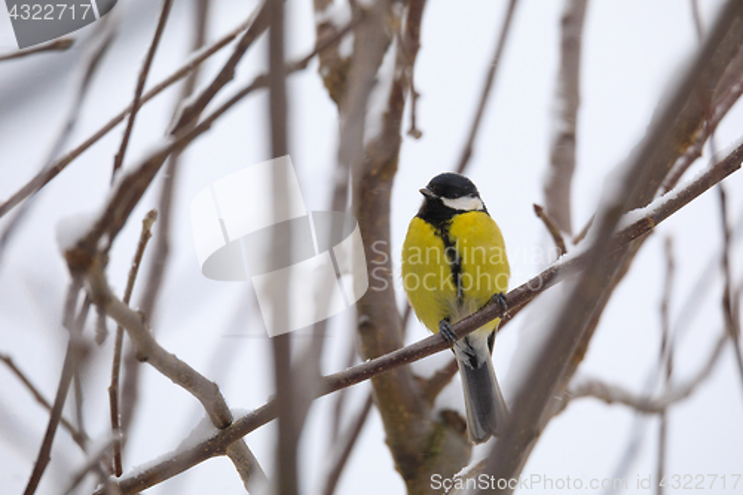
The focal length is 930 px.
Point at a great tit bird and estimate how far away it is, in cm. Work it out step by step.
Location: (459, 287)
Edge pixels: (442, 174), (486, 439)
Apparent span = √((486 - 442)² + (439 - 174)²) = 269 px
Physical span ≈ 13.0 cm
Depth = focal length × physical span / apparent span = 930 × 13.0 / 269 = 44.9 cm
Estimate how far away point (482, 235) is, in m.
0.448
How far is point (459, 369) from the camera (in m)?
0.464
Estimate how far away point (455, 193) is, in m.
0.474
